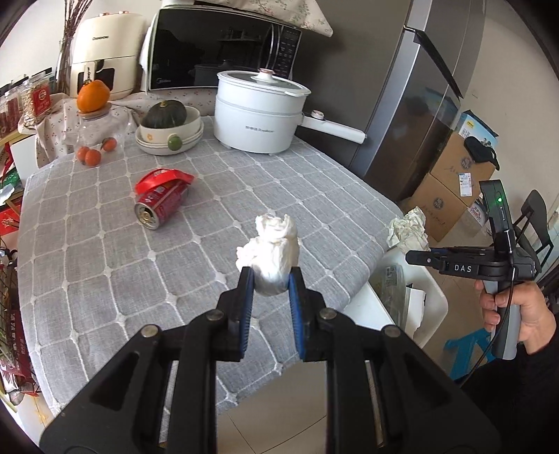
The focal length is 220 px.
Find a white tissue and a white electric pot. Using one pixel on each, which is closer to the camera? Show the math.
White tissue: at (272, 253), depth ≈ 12.1 cm
White electric pot: at (259, 115), depth ≈ 42.7 cm
Comparison: 12.1 < 42.7
Closer to the camera: white tissue
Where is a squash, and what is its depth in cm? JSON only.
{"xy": [167, 114], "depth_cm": 39.2}
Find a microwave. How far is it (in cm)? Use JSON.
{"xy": [196, 41], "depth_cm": 39.6}
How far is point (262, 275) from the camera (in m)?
0.118
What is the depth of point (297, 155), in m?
0.563
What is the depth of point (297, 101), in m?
0.432
